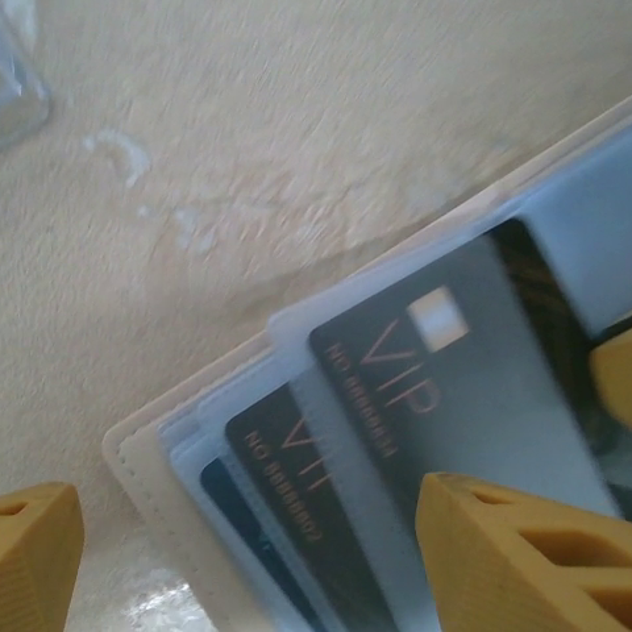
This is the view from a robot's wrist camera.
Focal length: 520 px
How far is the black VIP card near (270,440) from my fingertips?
Estimated at 1.7 cm.
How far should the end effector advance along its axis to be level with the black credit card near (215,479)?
About 1.3 cm, forward only.
